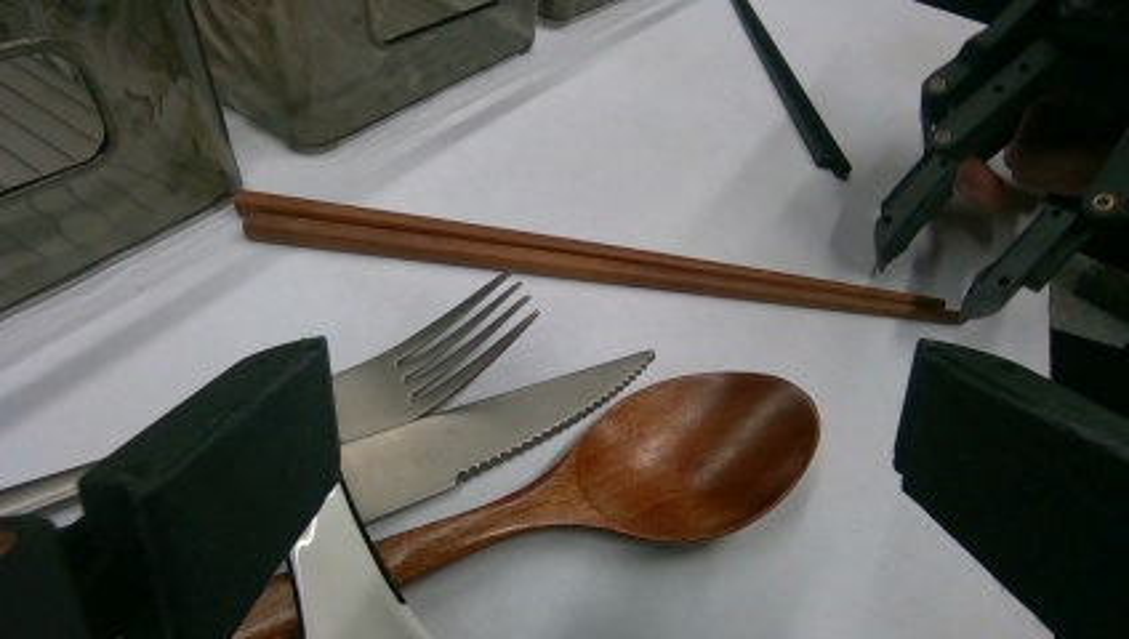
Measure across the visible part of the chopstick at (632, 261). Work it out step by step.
True span ~ 24.5 cm
Edges: (241, 214), (939, 299)
Span in pixels = sqrt((939 - 241)**2 + (299 - 214)**2) = 703 px
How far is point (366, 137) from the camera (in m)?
0.227
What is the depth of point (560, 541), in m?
0.134
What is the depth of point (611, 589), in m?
0.129
